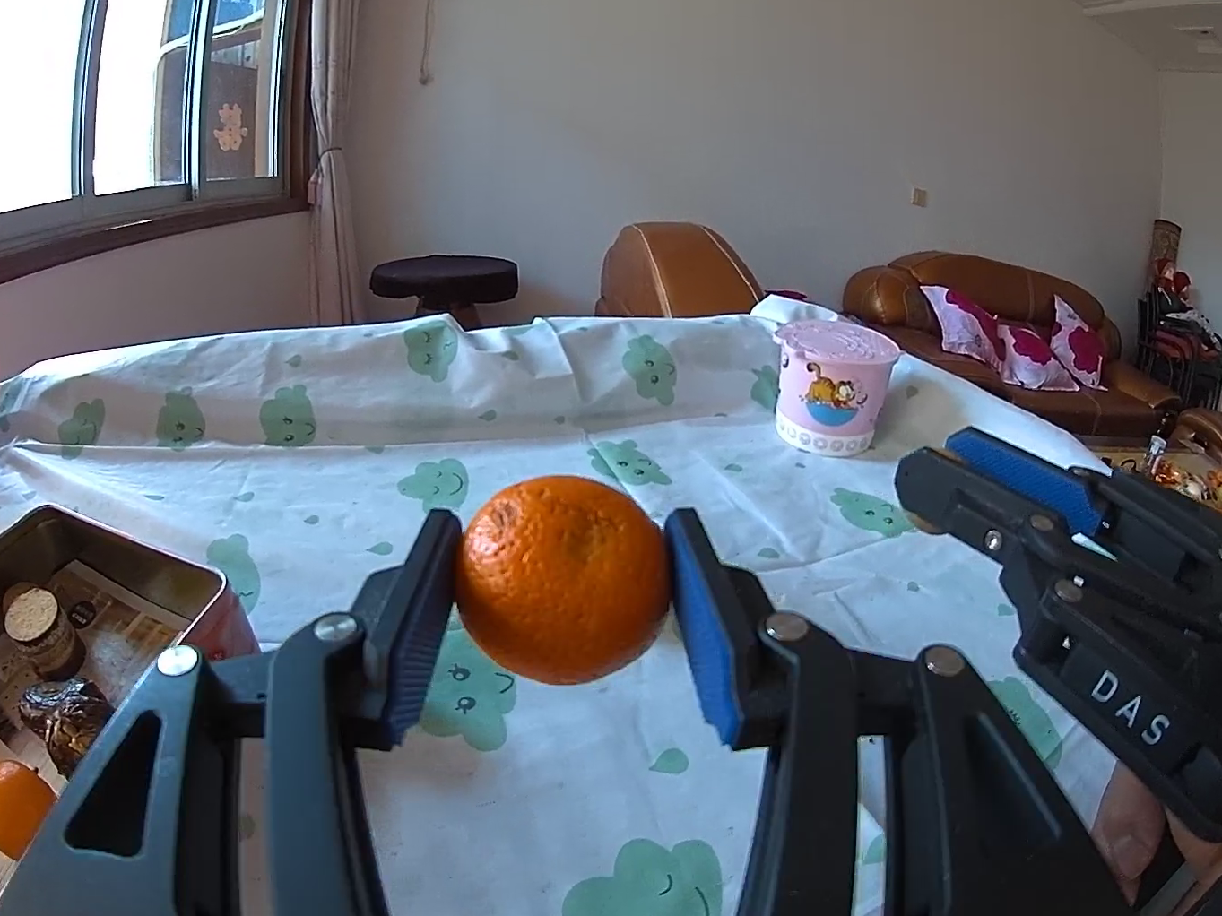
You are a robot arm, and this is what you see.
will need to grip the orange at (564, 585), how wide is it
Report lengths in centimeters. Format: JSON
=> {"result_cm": 4.2}
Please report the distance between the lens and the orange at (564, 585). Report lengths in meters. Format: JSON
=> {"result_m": 0.096}
